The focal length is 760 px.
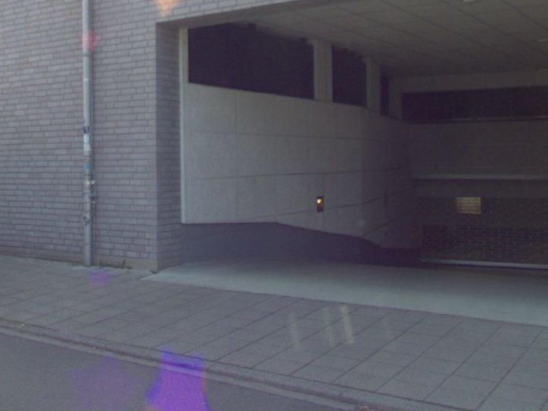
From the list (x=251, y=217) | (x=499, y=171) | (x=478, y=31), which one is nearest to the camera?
(x=251, y=217)

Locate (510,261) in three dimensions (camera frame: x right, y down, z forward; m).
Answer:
(6.69, 1.54, 24.83)

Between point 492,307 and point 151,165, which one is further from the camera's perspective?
point 492,307

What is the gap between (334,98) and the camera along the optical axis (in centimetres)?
1386

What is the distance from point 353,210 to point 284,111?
3.22 metres

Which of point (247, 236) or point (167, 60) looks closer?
point (167, 60)

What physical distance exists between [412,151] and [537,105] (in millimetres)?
3269

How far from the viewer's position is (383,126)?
17.6m

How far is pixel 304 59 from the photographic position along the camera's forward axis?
42.3 ft

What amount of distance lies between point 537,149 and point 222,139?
537 inches

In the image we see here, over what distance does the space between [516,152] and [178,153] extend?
14.5 meters

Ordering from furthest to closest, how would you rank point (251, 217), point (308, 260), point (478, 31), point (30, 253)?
point (478, 31), point (308, 260), point (251, 217), point (30, 253)

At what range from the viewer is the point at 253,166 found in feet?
36.6

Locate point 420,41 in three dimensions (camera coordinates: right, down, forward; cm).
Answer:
(254, -289, 1448)

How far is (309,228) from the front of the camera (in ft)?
42.6

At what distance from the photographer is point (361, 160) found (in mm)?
14966

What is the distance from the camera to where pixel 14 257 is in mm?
10162

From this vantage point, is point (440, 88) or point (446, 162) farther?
point (446, 162)

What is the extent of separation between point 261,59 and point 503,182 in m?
14.1

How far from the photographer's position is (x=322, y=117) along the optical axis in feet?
43.8

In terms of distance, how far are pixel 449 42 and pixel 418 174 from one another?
8112 mm

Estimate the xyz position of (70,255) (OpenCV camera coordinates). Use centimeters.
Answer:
(-267, 67, 982)

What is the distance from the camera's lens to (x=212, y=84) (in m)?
10.2
